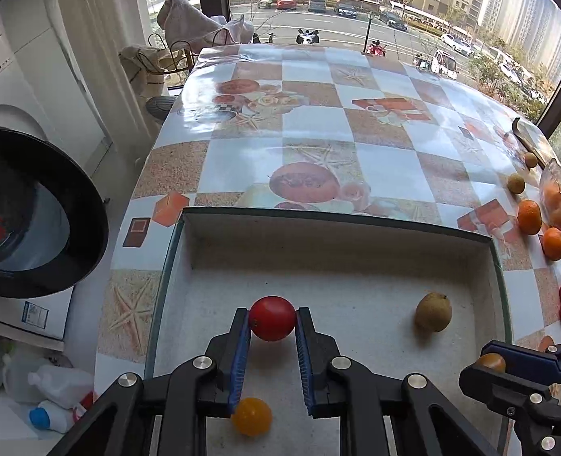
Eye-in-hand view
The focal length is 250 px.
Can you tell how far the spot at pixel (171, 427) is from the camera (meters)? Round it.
Looks like 0.04 m.

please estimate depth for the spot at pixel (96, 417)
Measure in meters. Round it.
It's about 0.04 m away.

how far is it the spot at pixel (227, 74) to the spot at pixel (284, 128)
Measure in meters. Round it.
Close to 0.15 m.

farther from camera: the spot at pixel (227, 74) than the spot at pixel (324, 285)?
Yes

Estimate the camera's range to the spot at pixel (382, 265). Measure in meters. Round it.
The camera is 0.15 m from the spot at pixel (382, 265).

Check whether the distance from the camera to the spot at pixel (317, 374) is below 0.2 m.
Yes

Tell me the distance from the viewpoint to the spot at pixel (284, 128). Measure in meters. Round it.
Depth: 0.22 m.

